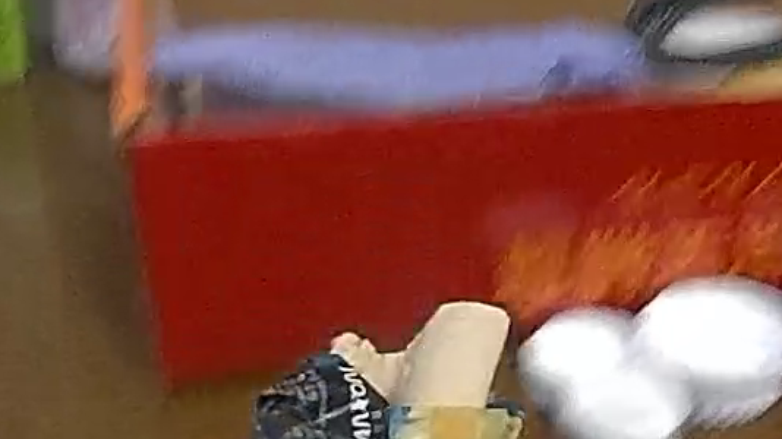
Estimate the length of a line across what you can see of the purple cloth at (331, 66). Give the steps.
Real size: about 14.0 cm
Edge pixels: (154, 68), (645, 65)
Size in pixels = sqrt((645 - 154)^2 + (68 - 65)^2) = 491 px
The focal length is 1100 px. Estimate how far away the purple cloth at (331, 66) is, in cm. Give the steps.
Depth = focal length * real size / size in pixels = 1100 * 14.0 / 491 = 31.4 cm
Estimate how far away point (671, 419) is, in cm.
24.2
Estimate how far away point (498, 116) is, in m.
0.25
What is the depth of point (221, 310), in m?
0.27
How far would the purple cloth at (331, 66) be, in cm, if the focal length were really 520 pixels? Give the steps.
Depth = focal length * real size / size in pixels = 520 * 14.0 / 491 = 14.8 cm
